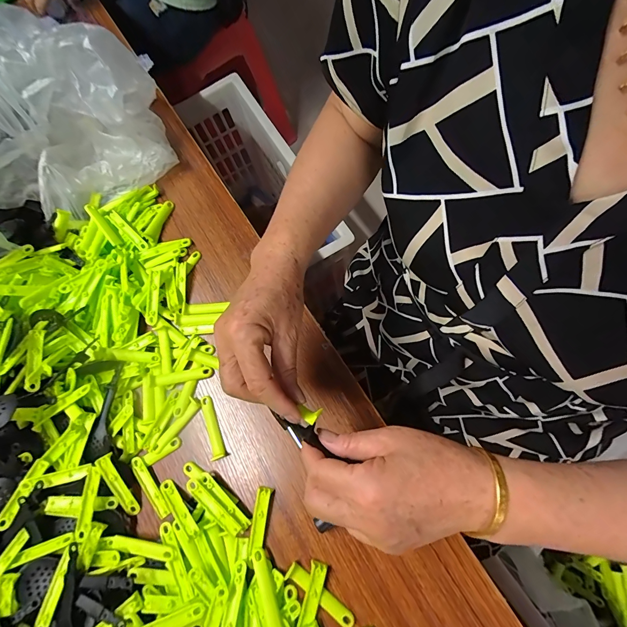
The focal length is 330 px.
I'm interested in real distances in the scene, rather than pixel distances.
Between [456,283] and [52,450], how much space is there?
0.471 metres

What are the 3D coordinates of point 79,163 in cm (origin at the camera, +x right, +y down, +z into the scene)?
(-36.4, -23.3, 52.0)

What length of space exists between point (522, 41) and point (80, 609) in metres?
0.578

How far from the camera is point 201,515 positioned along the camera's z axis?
0.369 m

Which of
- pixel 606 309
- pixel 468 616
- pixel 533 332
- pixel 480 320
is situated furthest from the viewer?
pixel 468 616

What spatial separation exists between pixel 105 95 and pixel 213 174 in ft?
0.533

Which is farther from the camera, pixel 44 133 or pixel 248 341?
pixel 44 133

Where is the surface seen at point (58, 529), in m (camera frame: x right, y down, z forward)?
(-0.286, 0.241, 0.374)

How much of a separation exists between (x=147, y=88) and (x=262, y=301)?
467mm

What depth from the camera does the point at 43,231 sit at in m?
0.462

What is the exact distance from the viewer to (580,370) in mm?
221

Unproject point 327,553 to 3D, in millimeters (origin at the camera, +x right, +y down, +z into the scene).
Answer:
(15, 248, 346)

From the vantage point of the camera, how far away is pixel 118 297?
451 mm

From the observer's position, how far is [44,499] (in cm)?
37.9

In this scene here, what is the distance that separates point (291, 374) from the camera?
291 mm

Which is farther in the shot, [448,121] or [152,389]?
[152,389]

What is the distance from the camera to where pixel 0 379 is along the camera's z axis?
0.395 metres

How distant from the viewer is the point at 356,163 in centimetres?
34.8

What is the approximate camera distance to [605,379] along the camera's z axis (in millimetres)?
213

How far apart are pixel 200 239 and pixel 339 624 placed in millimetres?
485

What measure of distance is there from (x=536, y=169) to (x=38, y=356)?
53.2 cm

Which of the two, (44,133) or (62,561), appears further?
(44,133)

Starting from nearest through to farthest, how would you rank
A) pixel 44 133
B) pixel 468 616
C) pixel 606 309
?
pixel 606 309
pixel 468 616
pixel 44 133
